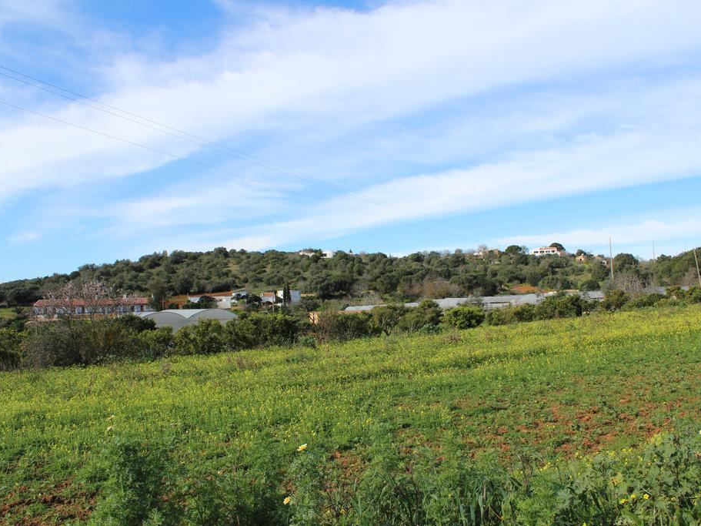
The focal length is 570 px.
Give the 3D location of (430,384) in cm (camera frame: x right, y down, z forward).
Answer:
(141, 215, 1002)

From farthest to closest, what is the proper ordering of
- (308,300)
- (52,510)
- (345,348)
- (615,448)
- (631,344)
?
(308,300) → (345,348) → (631,344) → (615,448) → (52,510)

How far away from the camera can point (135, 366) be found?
1521 centimetres

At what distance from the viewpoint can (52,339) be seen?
17.2 m

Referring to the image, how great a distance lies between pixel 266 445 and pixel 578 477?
3797 mm

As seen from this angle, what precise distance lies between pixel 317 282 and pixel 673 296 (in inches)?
1226

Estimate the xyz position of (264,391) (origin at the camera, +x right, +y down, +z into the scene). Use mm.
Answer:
(-1516, 2264, 9983)

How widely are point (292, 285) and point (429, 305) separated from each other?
3165cm

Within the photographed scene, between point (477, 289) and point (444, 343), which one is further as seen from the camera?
point (477, 289)

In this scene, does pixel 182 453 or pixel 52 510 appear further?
pixel 182 453

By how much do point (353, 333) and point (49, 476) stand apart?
16.6 metres

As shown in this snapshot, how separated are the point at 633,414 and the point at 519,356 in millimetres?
6460

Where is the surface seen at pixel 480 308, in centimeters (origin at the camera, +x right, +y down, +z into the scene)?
(679, 238, 2961)

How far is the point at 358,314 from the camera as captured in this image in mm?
24093

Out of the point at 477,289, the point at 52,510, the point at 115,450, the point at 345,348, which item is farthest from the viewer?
the point at 477,289

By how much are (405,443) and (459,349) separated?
9492 mm

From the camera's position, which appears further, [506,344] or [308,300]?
[308,300]

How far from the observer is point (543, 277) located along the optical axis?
68264mm

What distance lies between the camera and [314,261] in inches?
2766

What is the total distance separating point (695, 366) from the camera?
34.8 ft

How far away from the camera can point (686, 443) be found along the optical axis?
3.91 metres

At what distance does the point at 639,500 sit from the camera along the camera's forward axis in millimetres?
3616

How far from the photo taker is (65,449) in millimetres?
6642
